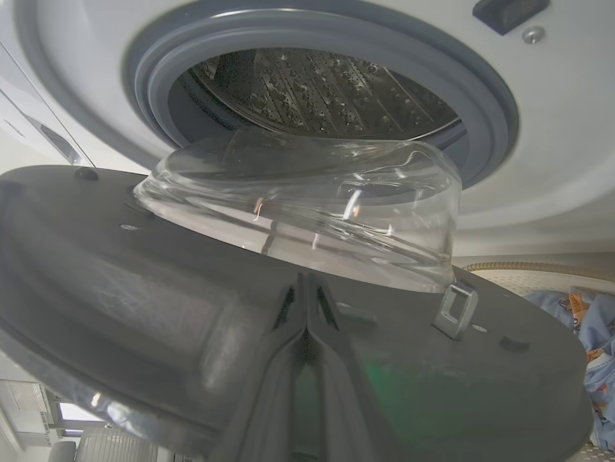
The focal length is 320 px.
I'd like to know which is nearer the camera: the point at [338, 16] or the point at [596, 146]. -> the point at [338, 16]
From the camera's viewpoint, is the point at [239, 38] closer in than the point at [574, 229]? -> yes
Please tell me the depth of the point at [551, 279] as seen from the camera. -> 44.4 centimeters
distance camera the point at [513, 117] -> 19.6 centimeters
